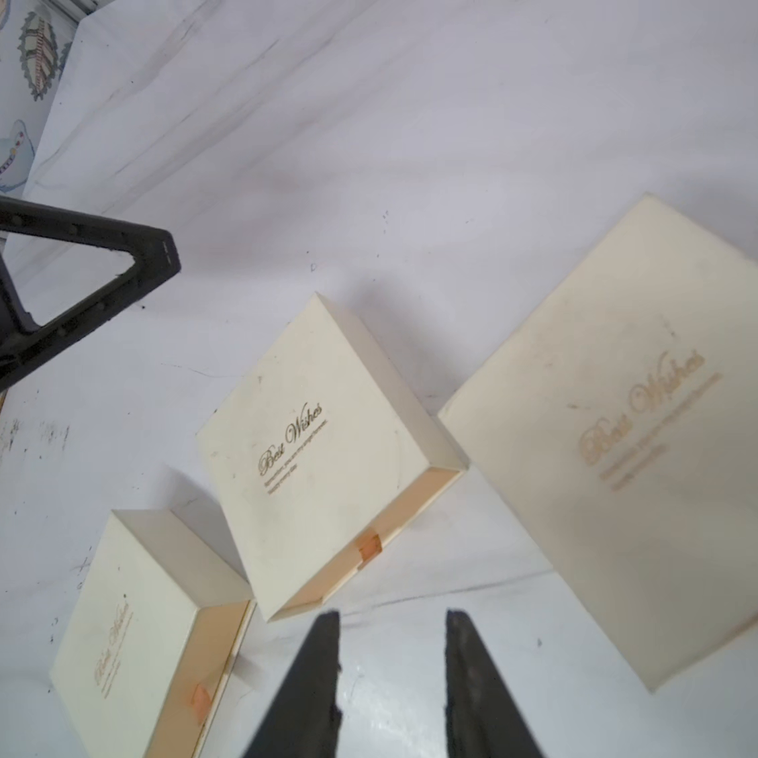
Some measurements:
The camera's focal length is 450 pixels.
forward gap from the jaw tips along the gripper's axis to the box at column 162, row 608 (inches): 3.2
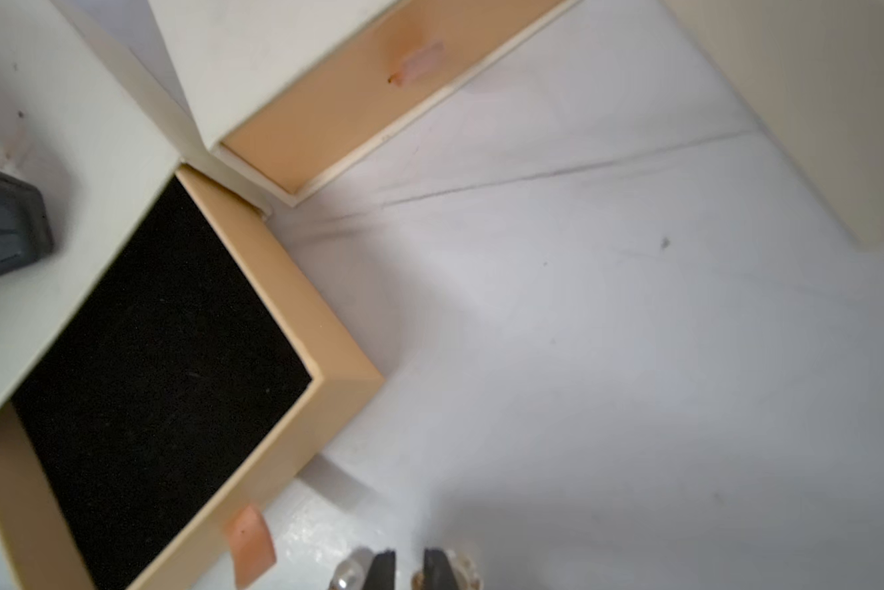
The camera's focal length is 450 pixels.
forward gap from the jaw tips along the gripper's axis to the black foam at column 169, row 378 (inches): 1.4
